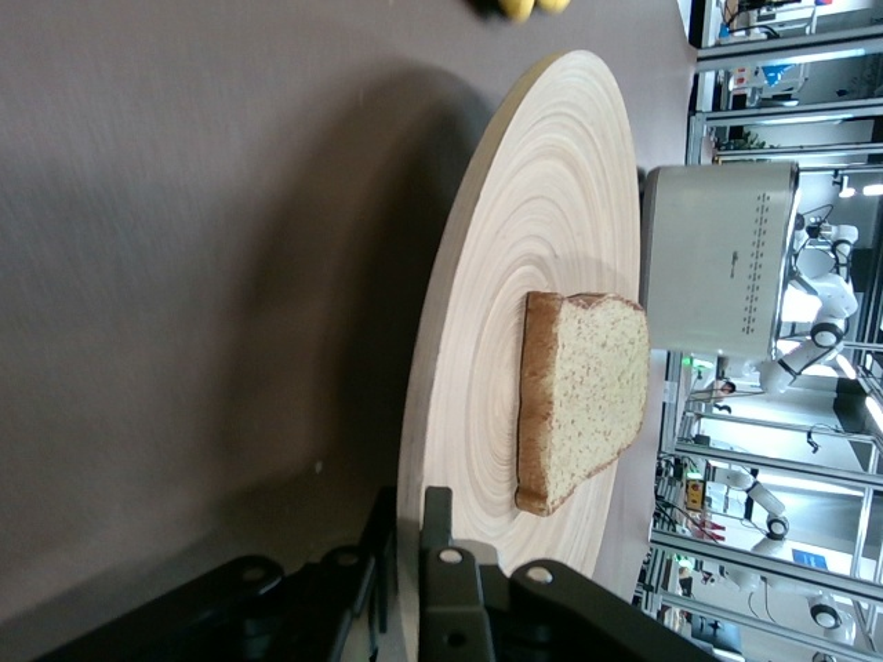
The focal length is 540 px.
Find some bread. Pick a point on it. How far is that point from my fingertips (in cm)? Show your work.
Where the fingertips would meet: at (412, 538), depth ~ 16.4 cm
Bread: at (588, 395), depth ~ 27.3 cm
Ahead = object depth - fingertip depth = 27.3 - 16.4 = 10.9 cm
Right of the fingertips ~ 8.3 cm
Down from the fingertips ~ -3.2 cm
Total distance = sqrt(ahead**2 + right**2 + down**2) = sqrt(10.9**2 + 8.3**2 + (-3.2)**2) = 14.1 cm
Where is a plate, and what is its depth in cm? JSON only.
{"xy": [552, 219], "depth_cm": 24.1}
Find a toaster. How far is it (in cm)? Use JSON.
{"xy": [718, 255], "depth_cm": 63.5}
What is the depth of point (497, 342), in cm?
21.7
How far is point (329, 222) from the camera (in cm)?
17.0
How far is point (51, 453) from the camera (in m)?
0.104
